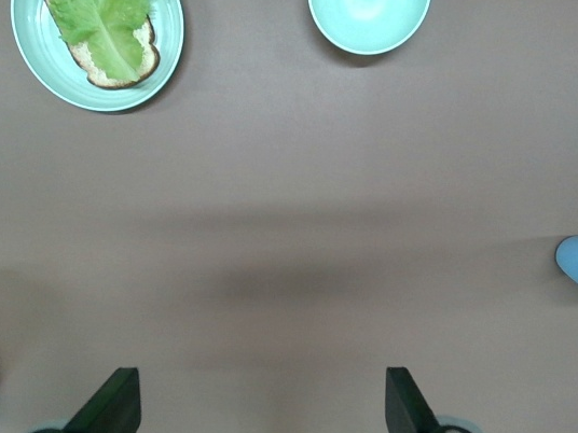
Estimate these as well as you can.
Q: Is the plate at pixel 44,51 nearer to the point the photo was taken from than the spot at pixel 432,302?
A: Yes.
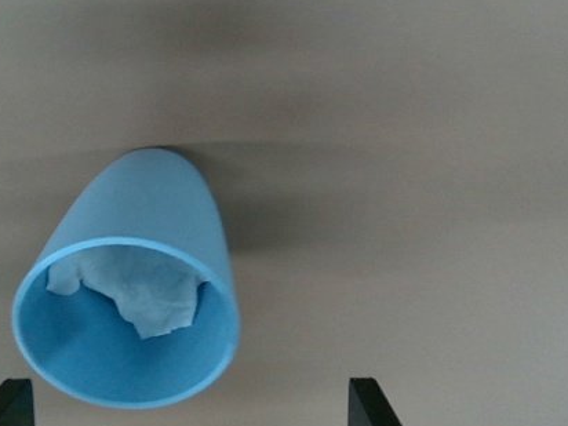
Q: Is the crumpled white scrap at pixel 131,290 nearer to the point the photo was taken from than the cup at pixel 142,230?
A: No.
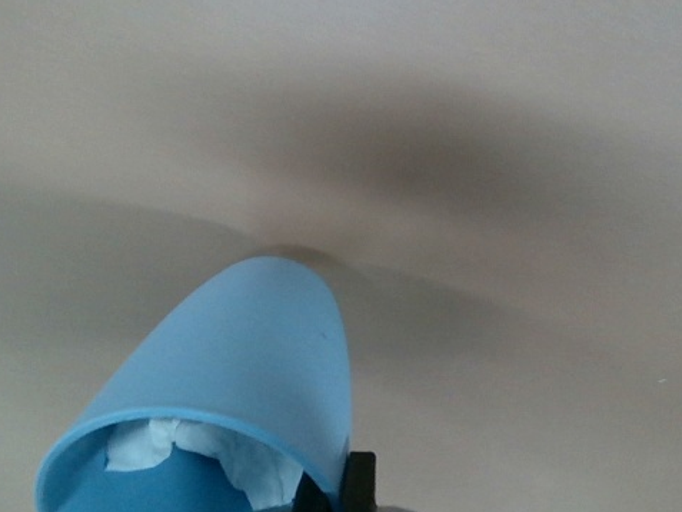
Q: Is the paper-stuffed cup at pixel 245,356 nearer to the point the photo was taken from than the spot at pixel 79,230?
A: Yes.
